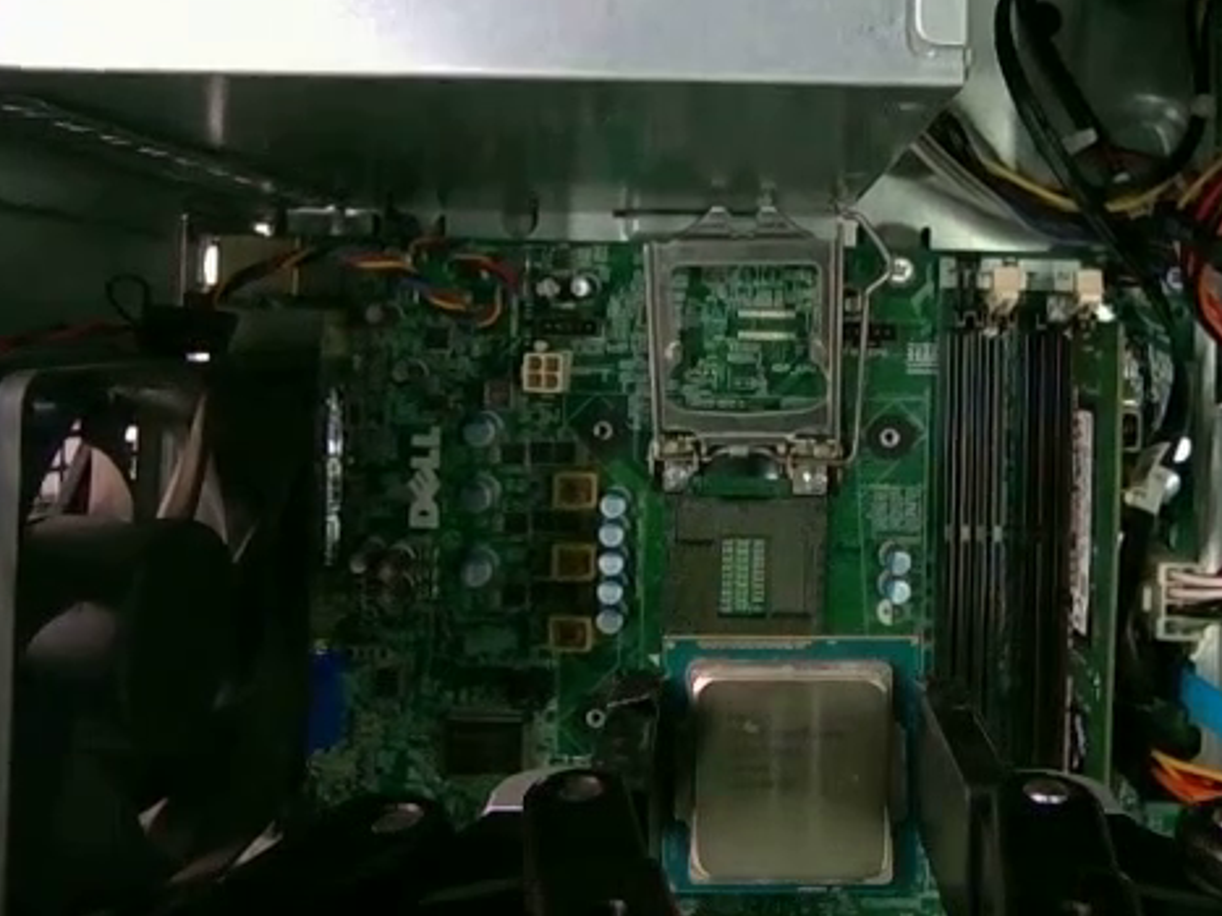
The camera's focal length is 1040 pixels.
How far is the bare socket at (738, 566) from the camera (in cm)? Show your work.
Actual size ≈ 4.1 cm
Edges: (668, 566), (825, 566)
Apparent size = 825 - 668 = 157 px
Depth = focal length * actual size / apparent size = 1040 * 4.1 / 157 = 27.2 cm
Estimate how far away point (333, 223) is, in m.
0.28
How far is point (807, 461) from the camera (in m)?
0.27
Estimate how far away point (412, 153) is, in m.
0.19
